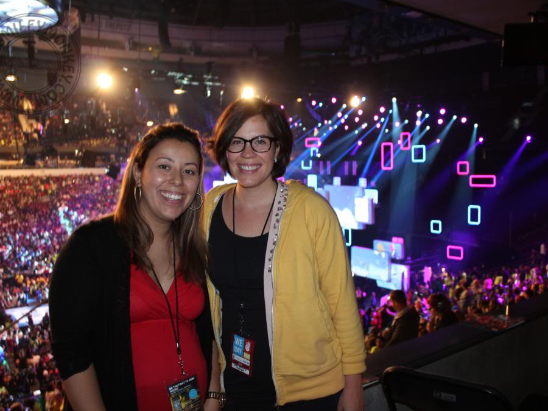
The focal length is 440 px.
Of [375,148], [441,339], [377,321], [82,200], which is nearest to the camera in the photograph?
[441,339]

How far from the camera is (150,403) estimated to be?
3.88 feet

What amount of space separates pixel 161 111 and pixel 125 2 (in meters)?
2.15

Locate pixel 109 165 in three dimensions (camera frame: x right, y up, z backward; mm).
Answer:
(-3170, 765, -8596)

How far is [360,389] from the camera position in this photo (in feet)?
4.42

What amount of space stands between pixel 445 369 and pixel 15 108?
737cm

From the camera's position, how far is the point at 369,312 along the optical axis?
23.7 feet

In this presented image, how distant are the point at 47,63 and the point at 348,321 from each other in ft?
18.3

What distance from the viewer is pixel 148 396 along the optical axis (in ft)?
3.88

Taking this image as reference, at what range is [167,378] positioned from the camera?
121 centimetres

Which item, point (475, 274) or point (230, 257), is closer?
point (230, 257)

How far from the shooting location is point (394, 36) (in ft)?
35.5

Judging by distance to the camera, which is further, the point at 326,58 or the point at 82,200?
the point at 326,58

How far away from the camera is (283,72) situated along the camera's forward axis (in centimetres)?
1002

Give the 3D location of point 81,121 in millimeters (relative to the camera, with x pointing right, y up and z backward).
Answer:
(-3540, 1544, -8183)

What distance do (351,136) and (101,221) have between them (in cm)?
1365

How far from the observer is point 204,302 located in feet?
4.37

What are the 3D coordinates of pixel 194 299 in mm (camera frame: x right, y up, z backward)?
(-232, -276, -1296)

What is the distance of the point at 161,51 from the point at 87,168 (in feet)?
9.19

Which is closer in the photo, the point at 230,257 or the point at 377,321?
the point at 230,257

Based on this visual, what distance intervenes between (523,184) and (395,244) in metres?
3.64

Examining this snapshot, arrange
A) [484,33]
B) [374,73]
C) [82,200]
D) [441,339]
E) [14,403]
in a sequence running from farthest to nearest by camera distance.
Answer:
[374,73] > [82,200] > [484,33] > [441,339] > [14,403]

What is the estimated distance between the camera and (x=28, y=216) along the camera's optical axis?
7736 millimetres
